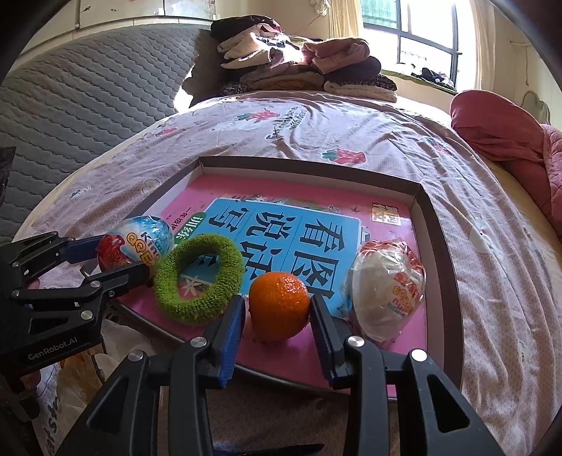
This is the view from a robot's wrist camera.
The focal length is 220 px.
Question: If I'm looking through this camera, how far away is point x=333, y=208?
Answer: It's about 22.2 cm away.

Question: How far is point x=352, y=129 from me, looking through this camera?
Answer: The depth is 40.2 cm.

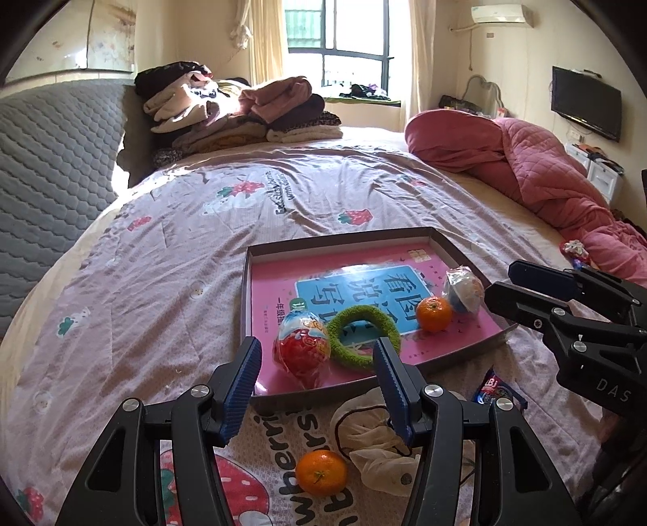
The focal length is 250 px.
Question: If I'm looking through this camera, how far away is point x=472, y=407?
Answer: It's about 6.8 cm away.

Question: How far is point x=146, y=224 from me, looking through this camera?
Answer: The depth is 45.3 cm.

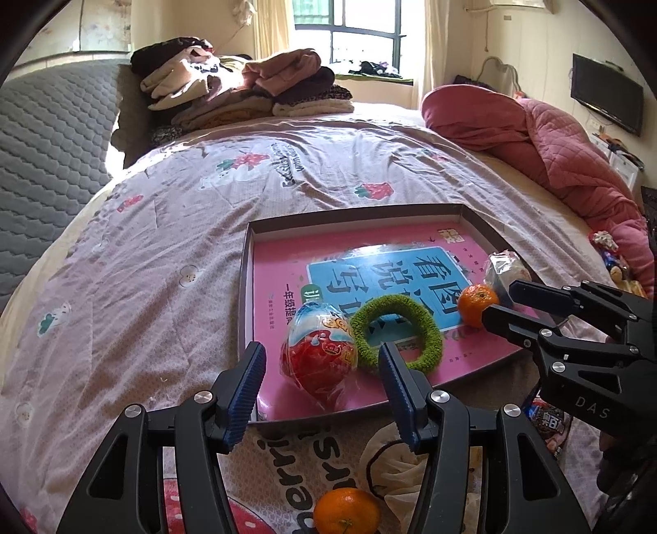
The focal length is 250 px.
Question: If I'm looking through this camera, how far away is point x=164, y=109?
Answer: It's about 79.8 cm away.

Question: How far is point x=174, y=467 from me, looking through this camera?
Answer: The depth is 12.2 cm.

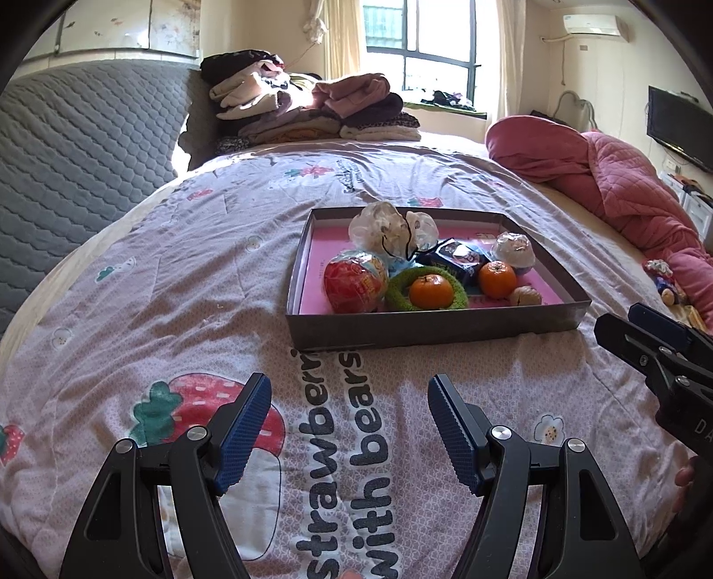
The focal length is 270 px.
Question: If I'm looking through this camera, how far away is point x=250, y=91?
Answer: It's about 91.4 cm away.

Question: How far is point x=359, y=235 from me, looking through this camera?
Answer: The depth is 27.1 cm.

